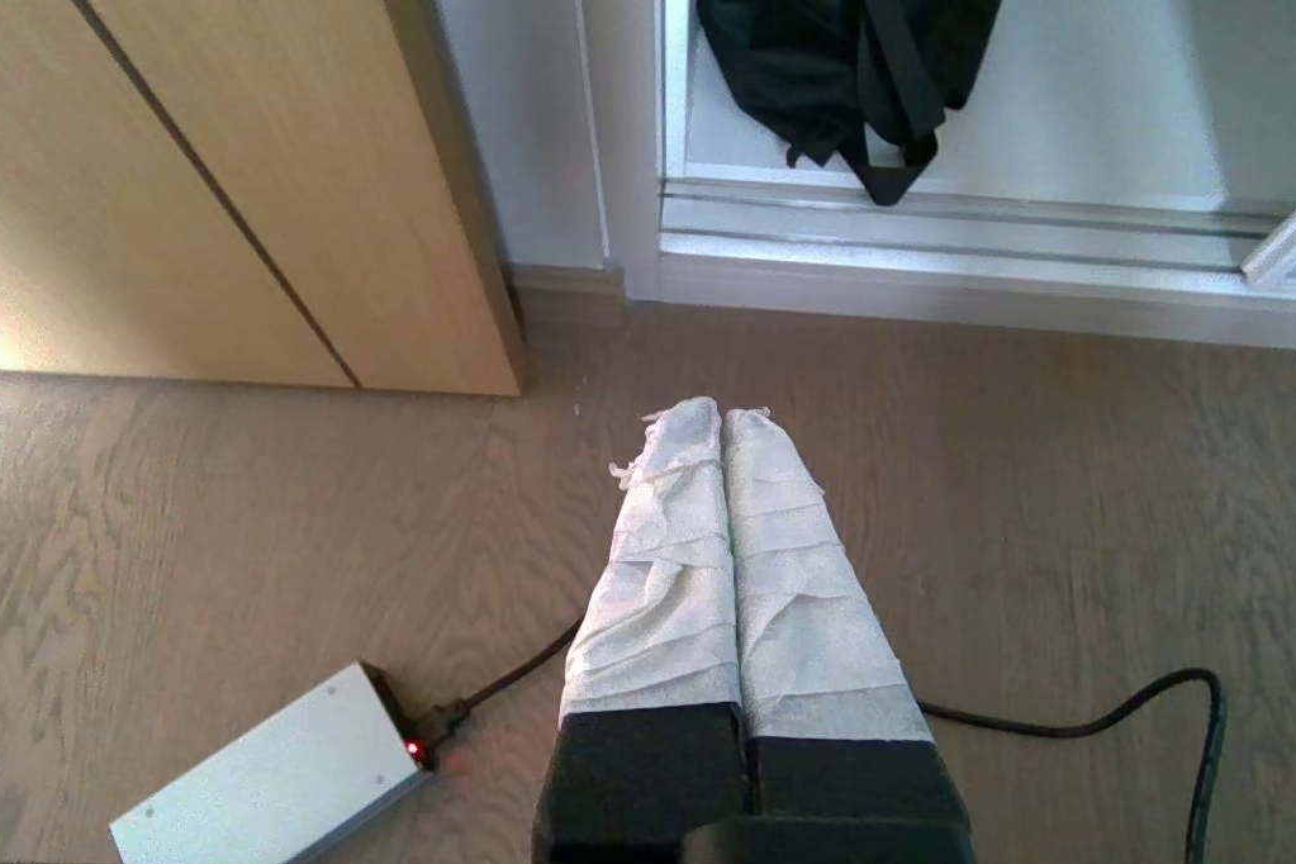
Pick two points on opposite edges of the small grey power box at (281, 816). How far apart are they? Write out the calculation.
Real size ≈ 10.6 cm
Edge pixels: (233, 742), (309, 858)
Apparent size = √((309 − 233)² + (858 − 742)²) = 139 px
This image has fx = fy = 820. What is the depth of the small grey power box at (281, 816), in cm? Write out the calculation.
Distance = focal length × real size / apparent size = 820 × 10.6 / 139 = 62.5 cm
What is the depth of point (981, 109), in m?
0.817
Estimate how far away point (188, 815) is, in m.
0.604
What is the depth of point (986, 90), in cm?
82.6
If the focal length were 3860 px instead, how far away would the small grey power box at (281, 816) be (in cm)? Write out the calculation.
Distance = focal length × real size / apparent size = 3860 × 10.6 / 139 = 294.4 cm
